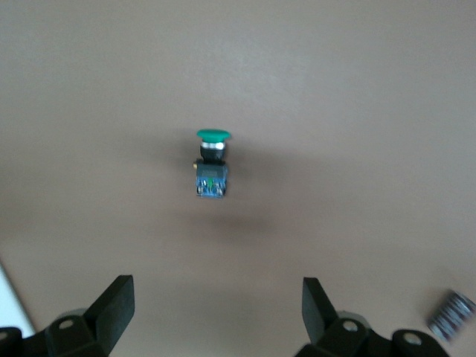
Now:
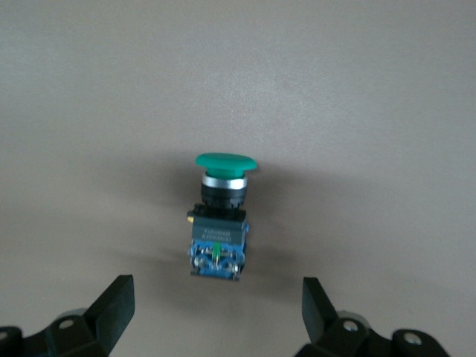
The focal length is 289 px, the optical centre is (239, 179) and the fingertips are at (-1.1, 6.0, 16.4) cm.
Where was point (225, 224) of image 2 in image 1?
[214, 167]
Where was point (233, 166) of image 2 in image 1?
[217, 135]
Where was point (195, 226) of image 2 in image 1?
[197, 169]
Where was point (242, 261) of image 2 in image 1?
[224, 187]
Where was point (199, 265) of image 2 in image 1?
[201, 191]
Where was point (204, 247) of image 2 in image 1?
[203, 180]
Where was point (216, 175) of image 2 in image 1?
[208, 141]
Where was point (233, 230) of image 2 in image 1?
[218, 171]
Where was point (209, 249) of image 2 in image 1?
[206, 181]
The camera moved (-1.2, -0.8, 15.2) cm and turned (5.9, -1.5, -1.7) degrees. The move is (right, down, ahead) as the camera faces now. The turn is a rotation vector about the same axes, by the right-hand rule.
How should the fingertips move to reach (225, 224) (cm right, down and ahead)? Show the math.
Same point in image 1: (214, 167)
Lens distortion: small
With the camera's turn undone = (214, 167) rotated by (-5.9, 1.5, 1.7) degrees = (222, 196)
Disparity in y = 196 - 224 = -28 px
Pixels from centre = 196 - 179 = 17 px
Depth = (focal length · move down - pixels from centre · move ahead) / disparity = (289 · (-0.8) - 17 · 15.2) / (-28) = (-231.2 - 258.4) / (-28) = -489.6 / (-28) = 17.5 cm
Right of the camera = (x - centre x) · depth / focal length = (225 - 239) · 17.5 / 289 = -0.8 cm
Down from the camera = (y - centre y) · depth / focal length = (224 - 179) · 17.5 / 289 = 2.7 cm
From the fingertips = (right, down, depth) - fingertips = (-0.8, 2.7, 17.5) - (-1.1, 6.0, 16.4) = (0.3, -3.3, 1.1) cm
If I closed now, would that point be between the fingertips? no
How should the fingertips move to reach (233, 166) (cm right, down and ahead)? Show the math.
Same point in image 1: (217, 135)
Lens distortion: small
With the camera's turn undone = (217, 135) rotated by (-5.9, 1.5, 1.7) degrees = (226, 165)
Disparity in x = 226 - 233 = -7 px, too small to triangulate
Depth ≈ 17.0 cm
Right of the camera = (x - centre x) · depth / focal length = (233 - 239) · 17.0 / 289 = -0.4 cm
Down from the camera = (y - centre y) · depth / focal length = (166 - 179) · 17.0 / 289 = -0.8 cm
From the fingertips = (right, down, depth) - fingertips = (-0.4, -0.8, 17.0) - (-1.1, 6.0, 16.4) = (0.7, -6.8, 0.6) cm
If I closed now, would that point be between the fingertips? no
